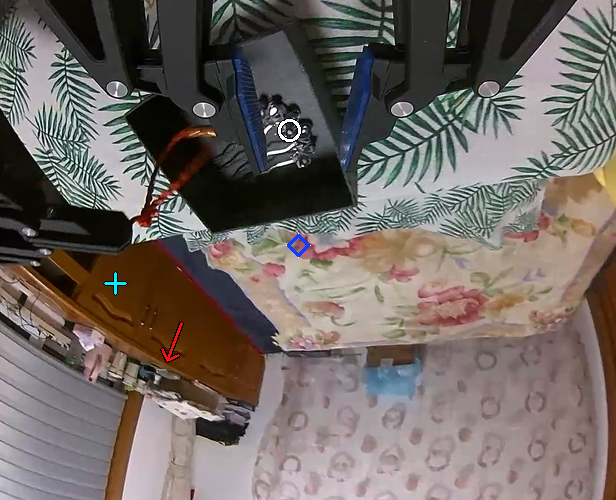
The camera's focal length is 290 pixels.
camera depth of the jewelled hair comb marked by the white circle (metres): 0.206
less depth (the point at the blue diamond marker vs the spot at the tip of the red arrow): point at the blue diamond marker
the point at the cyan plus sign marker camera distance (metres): 1.143
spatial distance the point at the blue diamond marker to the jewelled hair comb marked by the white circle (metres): 0.556
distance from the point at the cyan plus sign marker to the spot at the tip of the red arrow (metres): 0.501
